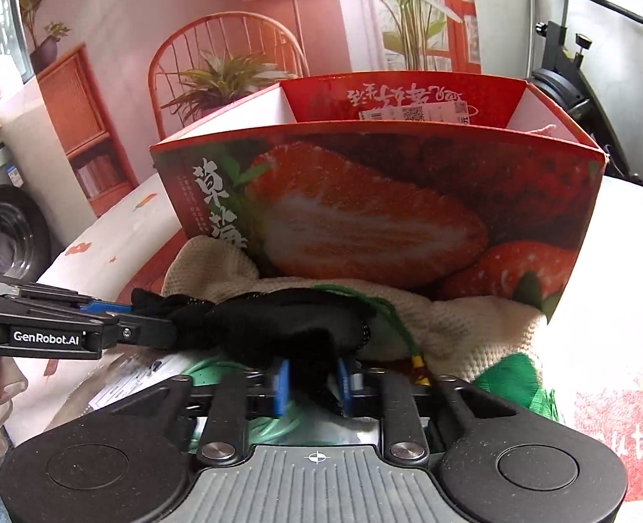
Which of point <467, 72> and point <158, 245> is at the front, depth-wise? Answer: point <158, 245>
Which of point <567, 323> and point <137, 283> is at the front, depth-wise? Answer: point <567, 323>
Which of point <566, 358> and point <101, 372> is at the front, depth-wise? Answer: point <566, 358>
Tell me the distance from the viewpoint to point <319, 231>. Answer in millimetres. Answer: 213
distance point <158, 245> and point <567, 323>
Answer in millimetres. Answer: 429
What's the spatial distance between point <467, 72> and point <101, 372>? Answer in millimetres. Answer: 1031
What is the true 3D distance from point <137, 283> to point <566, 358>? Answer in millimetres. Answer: 399
